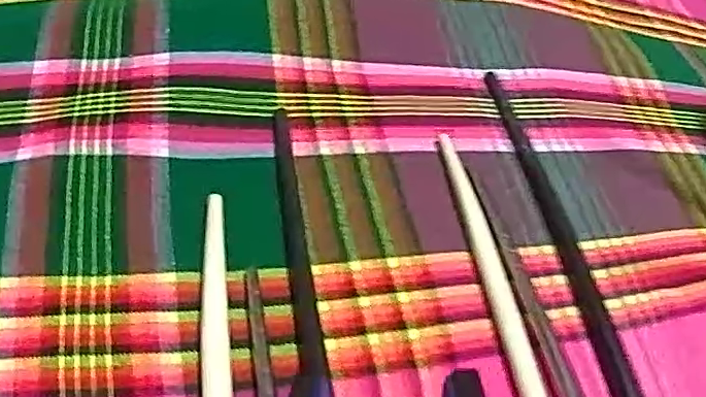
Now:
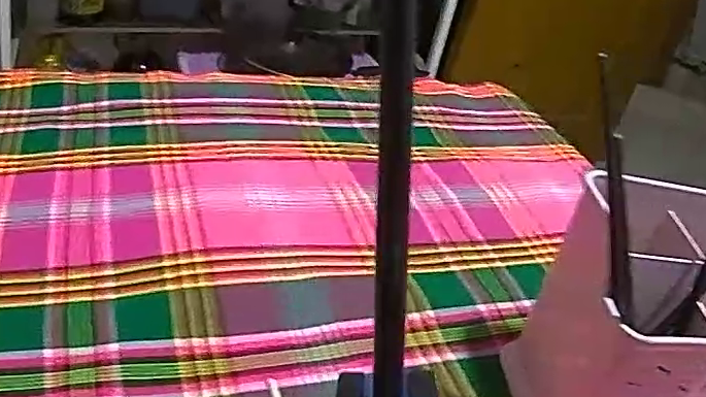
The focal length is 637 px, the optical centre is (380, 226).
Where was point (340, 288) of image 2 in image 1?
[532, 23]
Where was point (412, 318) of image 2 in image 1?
[635, 84]
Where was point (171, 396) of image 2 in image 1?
[262, 148]
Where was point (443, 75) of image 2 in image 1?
out of view
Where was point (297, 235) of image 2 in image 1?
out of view
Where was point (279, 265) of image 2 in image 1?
out of view
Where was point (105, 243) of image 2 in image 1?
out of view
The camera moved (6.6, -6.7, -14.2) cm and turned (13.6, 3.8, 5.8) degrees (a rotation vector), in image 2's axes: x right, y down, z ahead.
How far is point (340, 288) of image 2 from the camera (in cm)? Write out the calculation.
In image 1: (532, 23)
Lens distortion: too large to triangulate
Depth by eye ~ 40.8 cm
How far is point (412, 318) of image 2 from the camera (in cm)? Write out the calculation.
In image 1: (635, 84)
Lens distortion: too large to triangulate
Depth by eye ~ 40.3 cm
